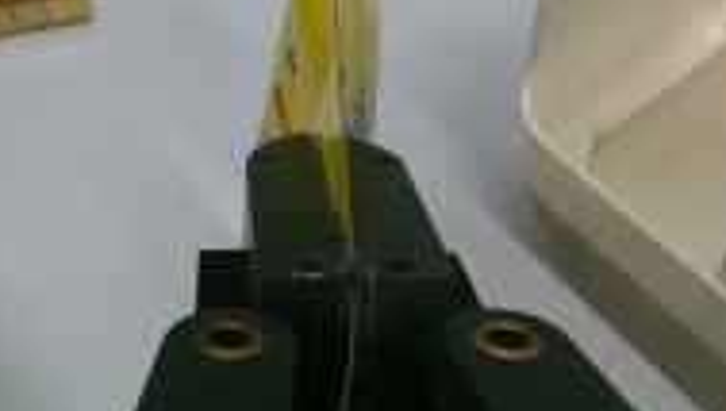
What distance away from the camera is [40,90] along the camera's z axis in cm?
36.9

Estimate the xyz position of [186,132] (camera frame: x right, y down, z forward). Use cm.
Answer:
(-7.6, -3.1, 35.1)

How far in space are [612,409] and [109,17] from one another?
0.368 metres

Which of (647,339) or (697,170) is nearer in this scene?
(647,339)

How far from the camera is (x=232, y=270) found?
9.2cm

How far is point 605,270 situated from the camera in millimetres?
311

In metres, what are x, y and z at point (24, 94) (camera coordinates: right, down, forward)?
(-0.157, -0.051, 0.368)

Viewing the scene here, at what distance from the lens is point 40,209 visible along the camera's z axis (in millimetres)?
337

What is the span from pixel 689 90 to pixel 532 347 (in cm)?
23.6

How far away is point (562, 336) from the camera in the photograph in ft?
0.246

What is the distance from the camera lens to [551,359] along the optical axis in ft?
0.234

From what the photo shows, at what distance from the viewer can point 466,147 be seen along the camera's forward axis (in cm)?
33.9

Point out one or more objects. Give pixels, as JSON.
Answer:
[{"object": "thin pouch", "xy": [316, 36]}]

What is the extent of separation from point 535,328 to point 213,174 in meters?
0.277

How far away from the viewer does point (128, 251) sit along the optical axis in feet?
1.066

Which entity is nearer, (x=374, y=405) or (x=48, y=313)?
(x=374, y=405)

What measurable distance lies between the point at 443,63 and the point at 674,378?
0.151 meters

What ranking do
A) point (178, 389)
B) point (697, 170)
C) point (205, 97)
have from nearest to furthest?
point (178, 389), point (697, 170), point (205, 97)
